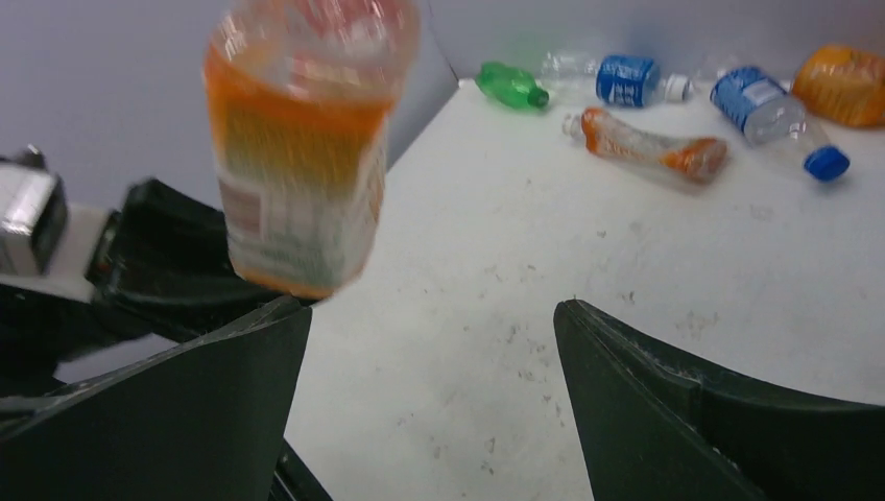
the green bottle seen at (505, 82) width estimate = 6.0cm.
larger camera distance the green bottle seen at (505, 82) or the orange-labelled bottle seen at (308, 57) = The green bottle.
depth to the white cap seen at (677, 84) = 59.7cm.
